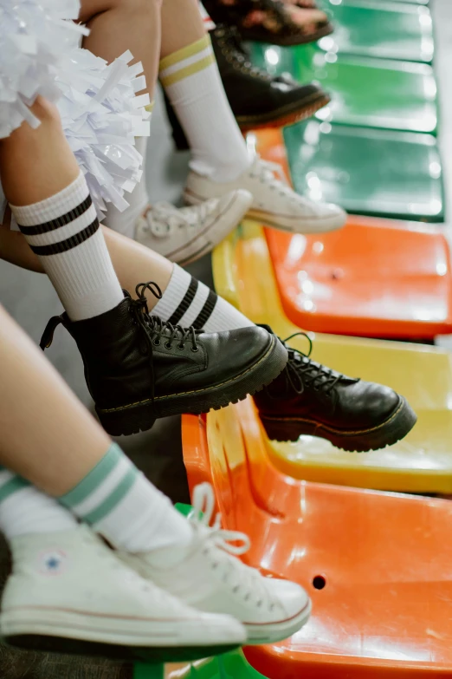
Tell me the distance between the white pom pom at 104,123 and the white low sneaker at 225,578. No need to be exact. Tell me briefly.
It's about 0.6 m.
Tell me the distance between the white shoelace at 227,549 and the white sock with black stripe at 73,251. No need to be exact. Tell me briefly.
It's about 0.4 m.
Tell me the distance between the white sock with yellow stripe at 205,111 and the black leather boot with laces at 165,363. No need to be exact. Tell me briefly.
It's about 0.6 m.
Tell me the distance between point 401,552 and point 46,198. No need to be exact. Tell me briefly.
It's about 0.6 m.
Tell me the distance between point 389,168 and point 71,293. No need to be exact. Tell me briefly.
It's about 1.2 m.
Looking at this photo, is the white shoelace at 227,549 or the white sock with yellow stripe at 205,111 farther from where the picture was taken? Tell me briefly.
Looks like the white sock with yellow stripe.
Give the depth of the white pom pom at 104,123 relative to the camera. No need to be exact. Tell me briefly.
Approximately 1.4 m.
